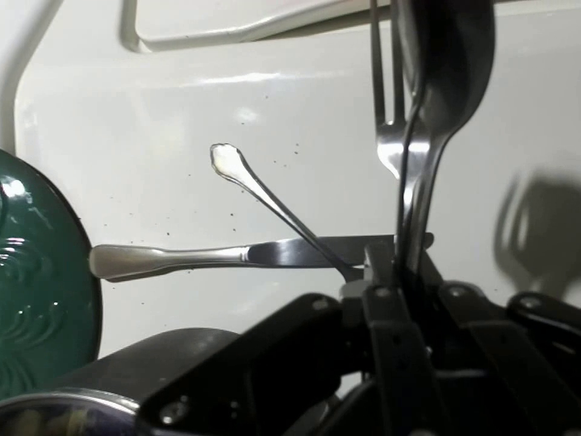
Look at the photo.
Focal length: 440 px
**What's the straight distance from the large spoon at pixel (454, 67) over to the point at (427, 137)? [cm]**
2.4 centimetres

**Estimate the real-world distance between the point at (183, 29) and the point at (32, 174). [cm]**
14.5 centimetres

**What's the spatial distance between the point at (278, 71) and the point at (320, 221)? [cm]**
9.7 centimetres

